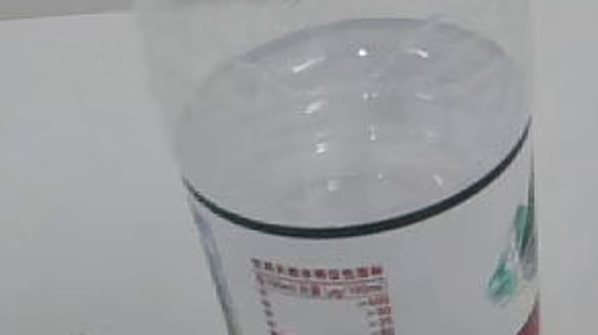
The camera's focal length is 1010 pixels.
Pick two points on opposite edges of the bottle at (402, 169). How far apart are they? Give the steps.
Actual span ~ 5.7 cm
Edges: (183, 177), (530, 165)
Span in the image = sqrt((530 - 183)**2 + (177 - 165)**2) = 347 px
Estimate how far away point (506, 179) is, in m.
0.163
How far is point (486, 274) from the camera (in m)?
0.169
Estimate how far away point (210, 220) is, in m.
0.166
